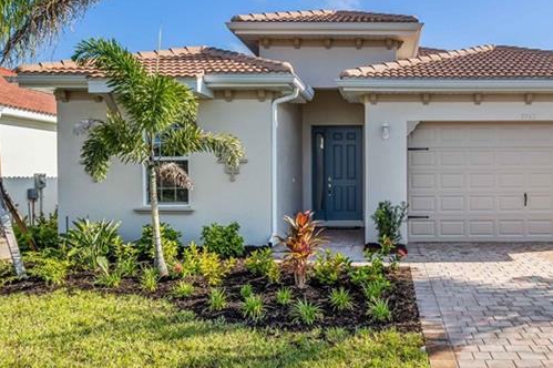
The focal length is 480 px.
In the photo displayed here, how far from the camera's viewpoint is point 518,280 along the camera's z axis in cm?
688

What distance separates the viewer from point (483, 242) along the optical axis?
391 inches

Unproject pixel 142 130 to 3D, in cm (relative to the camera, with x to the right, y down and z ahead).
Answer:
(-191, -83, 800)

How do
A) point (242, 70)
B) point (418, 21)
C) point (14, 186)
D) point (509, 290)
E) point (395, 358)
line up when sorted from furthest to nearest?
point (14, 186)
point (418, 21)
point (242, 70)
point (509, 290)
point (395, 358)

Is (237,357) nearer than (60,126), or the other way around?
(237,357)

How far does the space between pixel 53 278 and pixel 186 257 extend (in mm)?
1846

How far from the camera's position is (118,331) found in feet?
19.3

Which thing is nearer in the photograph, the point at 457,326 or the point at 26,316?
the point at 457,326

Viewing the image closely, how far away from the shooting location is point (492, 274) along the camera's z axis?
7364 mm

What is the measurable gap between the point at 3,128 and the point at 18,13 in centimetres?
754

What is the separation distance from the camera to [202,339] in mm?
5408

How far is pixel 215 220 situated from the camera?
10394 mm

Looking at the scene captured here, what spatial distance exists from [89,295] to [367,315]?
4.02 metres

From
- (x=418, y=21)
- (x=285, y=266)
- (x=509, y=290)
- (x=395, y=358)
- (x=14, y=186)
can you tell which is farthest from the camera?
(x=14, y=186)

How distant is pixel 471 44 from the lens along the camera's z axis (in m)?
11.8

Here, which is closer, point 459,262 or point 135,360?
point 135,360

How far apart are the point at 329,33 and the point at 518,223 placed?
6.99 metres

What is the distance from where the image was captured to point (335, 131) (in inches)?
513

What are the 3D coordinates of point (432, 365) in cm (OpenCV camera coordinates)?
(149, 171, 431)

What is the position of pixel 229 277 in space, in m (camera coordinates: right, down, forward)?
(-0.63, 1.47, 7.93)

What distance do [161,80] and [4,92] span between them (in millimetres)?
10655

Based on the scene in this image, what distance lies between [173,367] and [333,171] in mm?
8946

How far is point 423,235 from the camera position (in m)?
10.2
